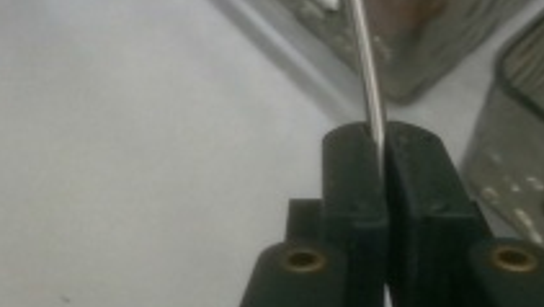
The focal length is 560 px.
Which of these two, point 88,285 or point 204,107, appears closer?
point 88,285

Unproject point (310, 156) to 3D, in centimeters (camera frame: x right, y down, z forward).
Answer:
(1.7, 0.1, 23.2)

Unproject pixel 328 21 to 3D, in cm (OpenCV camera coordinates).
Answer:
(2.4, -5.4, 22.7)

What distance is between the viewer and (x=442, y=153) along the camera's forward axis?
89 mm

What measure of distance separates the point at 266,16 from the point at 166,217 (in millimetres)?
104

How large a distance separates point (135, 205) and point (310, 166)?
2.86 inches

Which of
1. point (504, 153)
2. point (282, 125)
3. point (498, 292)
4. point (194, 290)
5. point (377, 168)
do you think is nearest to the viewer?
point (498, 292)

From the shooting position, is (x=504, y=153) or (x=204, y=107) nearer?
(x=504, y=153)

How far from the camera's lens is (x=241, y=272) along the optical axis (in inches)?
8.56

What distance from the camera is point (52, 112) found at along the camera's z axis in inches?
10.14

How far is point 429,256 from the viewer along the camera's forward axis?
74mm

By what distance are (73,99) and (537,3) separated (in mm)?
215

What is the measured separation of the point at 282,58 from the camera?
253 mm

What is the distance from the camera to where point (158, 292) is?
0.219 metres

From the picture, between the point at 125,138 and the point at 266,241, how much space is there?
78mm

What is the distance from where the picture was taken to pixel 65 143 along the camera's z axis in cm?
25.1

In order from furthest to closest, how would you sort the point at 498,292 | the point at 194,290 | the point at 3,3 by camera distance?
the point at 3,3 > the point at 194,290 > the point at 498,292

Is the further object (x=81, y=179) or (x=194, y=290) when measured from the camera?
(x=81, y=179)

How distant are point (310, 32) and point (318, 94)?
3.2cm

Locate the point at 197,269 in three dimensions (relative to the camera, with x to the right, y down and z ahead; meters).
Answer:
(-0.028, 0.044, 0.220)

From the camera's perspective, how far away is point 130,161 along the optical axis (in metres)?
0.243

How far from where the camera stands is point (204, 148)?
240mm

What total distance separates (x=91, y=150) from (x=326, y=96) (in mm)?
103
